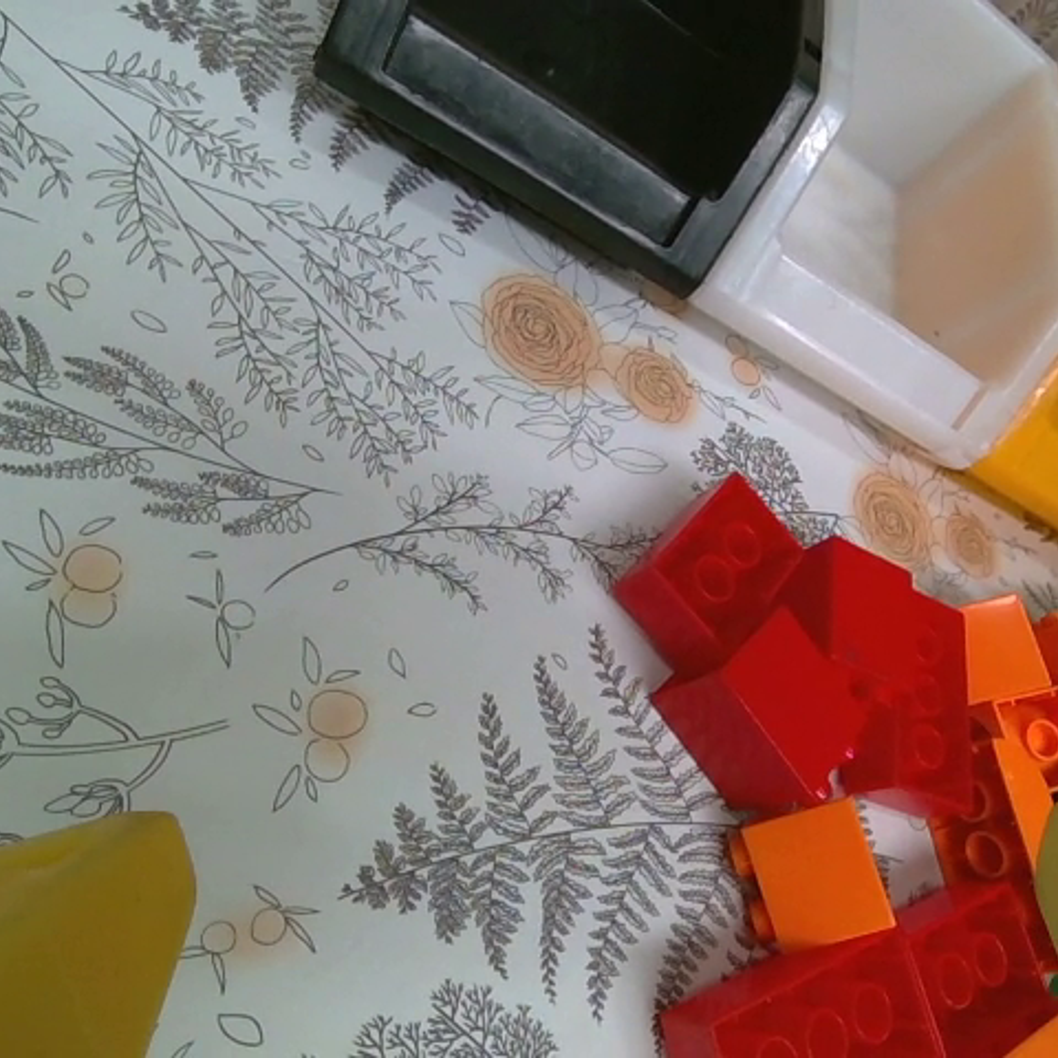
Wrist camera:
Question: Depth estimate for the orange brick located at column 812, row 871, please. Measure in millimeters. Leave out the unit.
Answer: 211

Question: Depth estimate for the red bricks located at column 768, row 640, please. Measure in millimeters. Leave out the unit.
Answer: 218

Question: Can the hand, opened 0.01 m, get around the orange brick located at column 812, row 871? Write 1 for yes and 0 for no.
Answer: 0

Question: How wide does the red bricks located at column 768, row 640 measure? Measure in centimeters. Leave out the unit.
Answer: 5

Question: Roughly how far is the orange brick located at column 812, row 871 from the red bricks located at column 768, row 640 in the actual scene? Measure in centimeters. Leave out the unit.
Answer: 6

